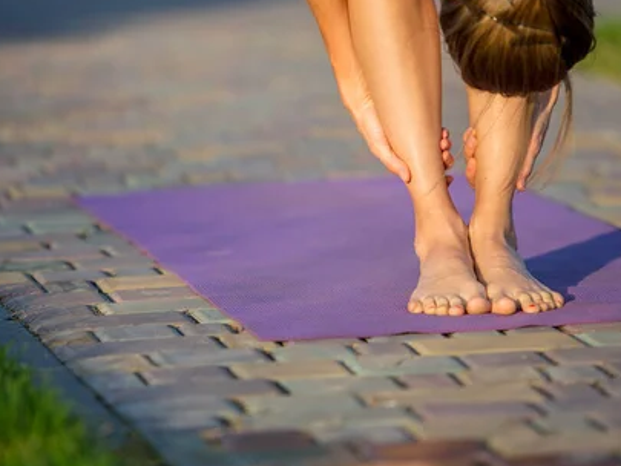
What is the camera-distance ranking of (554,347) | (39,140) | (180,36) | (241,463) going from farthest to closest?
(180,36) → (39,140) → (554,347) → (241,463)

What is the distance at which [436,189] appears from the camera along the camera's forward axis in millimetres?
6587

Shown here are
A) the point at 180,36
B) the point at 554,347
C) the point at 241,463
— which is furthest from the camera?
the point at 180,36

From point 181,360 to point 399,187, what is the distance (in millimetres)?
3123

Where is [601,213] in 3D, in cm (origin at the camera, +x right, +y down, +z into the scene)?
(81, -5, 830)

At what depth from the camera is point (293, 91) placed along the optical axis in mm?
12543

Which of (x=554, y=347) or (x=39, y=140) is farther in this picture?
(x=39, y=140)

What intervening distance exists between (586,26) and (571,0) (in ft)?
0.30

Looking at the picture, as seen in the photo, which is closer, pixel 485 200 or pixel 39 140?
pixel 485 200

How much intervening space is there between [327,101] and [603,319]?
5.83m

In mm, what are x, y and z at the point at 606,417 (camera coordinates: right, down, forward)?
(513, 320, 5183)

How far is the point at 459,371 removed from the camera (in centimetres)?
568

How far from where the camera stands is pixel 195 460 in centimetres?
480

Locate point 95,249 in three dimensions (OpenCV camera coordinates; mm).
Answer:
(-550, 41, 7659)

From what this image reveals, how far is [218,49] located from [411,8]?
8.22 m

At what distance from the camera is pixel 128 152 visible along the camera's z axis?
10136mm

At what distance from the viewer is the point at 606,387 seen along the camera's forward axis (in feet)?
18.1

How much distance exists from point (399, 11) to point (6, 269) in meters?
1.30

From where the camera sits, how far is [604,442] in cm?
495

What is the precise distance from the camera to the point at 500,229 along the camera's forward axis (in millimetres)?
6658

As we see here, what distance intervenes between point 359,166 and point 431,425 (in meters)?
4.49

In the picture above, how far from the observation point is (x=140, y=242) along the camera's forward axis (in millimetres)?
7733

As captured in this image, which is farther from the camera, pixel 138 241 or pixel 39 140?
pixel 39 140
